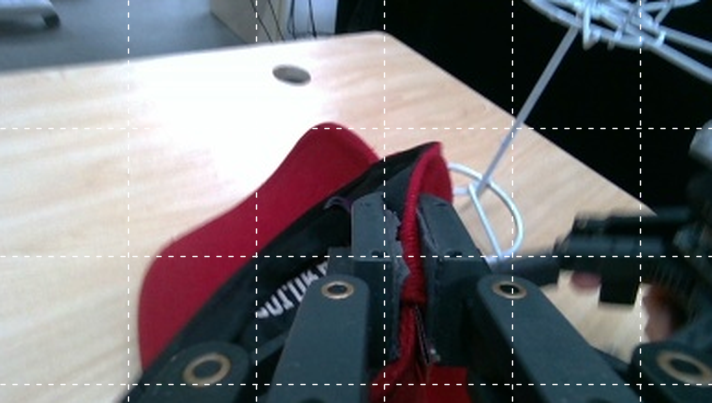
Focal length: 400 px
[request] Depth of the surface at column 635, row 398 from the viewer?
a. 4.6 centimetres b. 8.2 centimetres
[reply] a
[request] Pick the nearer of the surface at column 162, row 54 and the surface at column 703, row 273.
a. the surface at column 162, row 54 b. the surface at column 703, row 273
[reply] b
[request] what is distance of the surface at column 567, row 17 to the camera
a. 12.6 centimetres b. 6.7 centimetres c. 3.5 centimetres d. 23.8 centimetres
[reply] d
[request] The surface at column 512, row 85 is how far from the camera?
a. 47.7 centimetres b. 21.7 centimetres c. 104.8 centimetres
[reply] c
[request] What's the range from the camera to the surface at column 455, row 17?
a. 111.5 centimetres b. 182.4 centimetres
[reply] a
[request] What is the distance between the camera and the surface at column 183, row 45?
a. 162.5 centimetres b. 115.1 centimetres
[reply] a
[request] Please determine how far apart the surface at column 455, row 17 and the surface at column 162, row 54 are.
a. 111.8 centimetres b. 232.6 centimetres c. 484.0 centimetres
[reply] a
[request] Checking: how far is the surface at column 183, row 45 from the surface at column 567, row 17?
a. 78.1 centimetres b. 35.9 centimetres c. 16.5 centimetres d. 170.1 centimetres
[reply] d
